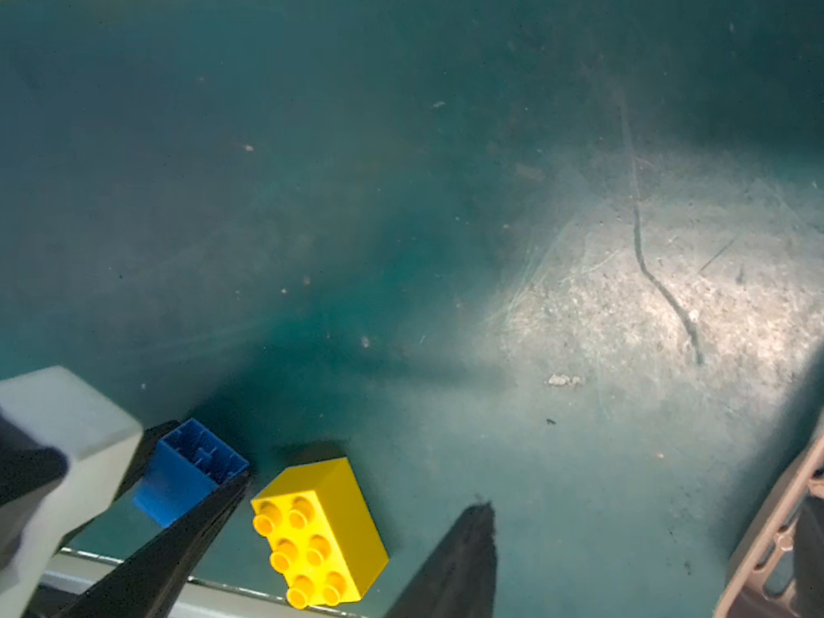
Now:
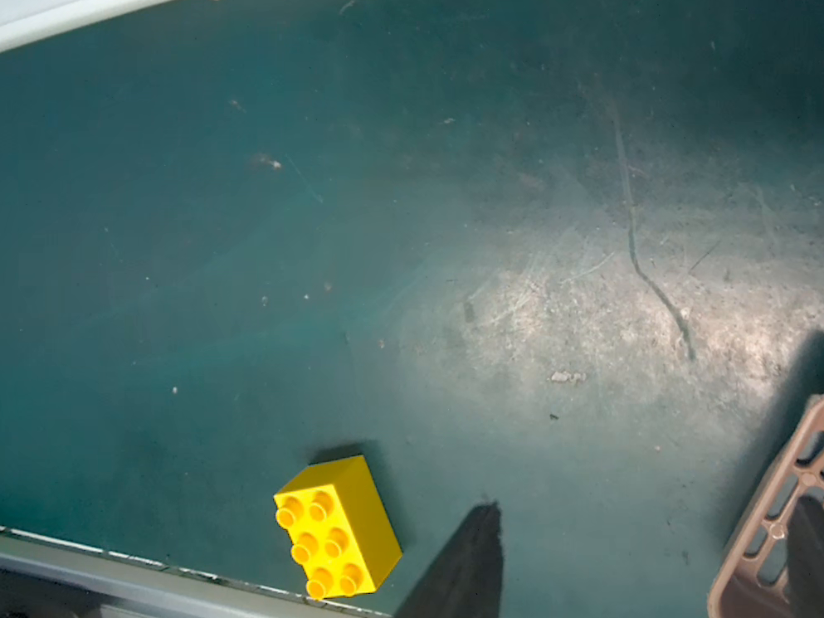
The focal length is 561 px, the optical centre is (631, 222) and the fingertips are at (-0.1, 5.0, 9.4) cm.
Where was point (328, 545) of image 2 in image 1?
[309, 553]
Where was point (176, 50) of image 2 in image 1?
[132, 19]
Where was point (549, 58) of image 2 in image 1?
[550, 37]
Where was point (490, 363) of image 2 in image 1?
[484, 364]
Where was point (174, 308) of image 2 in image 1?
[139, 300]
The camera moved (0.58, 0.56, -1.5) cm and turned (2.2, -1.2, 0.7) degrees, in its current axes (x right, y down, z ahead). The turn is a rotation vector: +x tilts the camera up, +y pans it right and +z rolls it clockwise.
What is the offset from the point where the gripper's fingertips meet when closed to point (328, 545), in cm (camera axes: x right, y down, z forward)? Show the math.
Same point in image 1: (309, 553)
Lens distortion: small
Corrected for the turn = (309, 553) rotated by (-2.2, 1.2, -0.7) degrees = (321, 583)
Parallax in y = 583 - 545 = 38 px
Pixels from centre = 583 - 222 = 361 px
Depth = (focal length * move down - pixels from centre * move ahead) / parallax = (561 * 0.56 - 361 * (-1.5)) / 38 = (314.16 - (-541.5)) / 38 = 855.66 / 38 = 22.5 cm
Right of the camera ~ -12.2 cm
Down from the camera ~ 12.2 cm
Offset = (right, down, depth) - fingertips = (-12.2, 12.2, 22.5) - (-0.1, 5.0, 9.4) = (-12.1, 7.2, 13.1) cm
Would closing now pinch that exact spot? no
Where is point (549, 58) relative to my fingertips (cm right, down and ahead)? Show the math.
Same point in image 1: (550, 37)
Lens distortion: small
Corrected for the turn = (550, 37) rotated by (-2.2, 1.2, -0.7) degrees = (561, 62)
Parallax in x = 561 - 549 = 12 px
Pixels from centre = 561 - 631 = -70 px
Depth = (focal length * move right - pixels from centre * move ahead) / parallax = (561 * 0.58 - (-70) * (-1.5)) / 12 = (325.38 - 105) / 12 = 220.38 / 12 = 18.4 cm
Right of the camera ~ -2.7 cm
Down from the camera ~ -5.0 cm
Offset = (right, down, depth) - fingertips = (-2.7, -5.0, 18.4) - (-0.1, 5.0, 9.4) = (-2.6, -10.0, 9.0) cm
Would closing now pinch that exact spot? no
